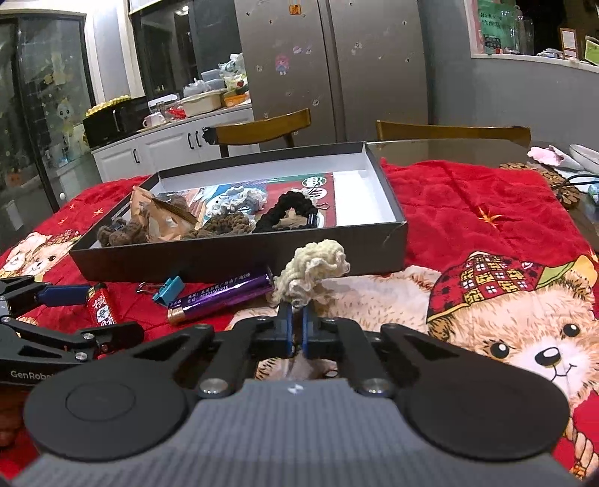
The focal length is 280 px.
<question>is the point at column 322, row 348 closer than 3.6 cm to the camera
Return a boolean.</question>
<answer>false</answer>
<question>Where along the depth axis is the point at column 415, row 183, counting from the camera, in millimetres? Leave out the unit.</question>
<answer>298</answer>
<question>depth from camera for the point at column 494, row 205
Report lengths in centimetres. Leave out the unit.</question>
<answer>23.4</answer>
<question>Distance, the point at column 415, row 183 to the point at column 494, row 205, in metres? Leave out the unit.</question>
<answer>0.097</answer>
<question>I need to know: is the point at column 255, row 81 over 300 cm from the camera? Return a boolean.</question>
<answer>false</answer>
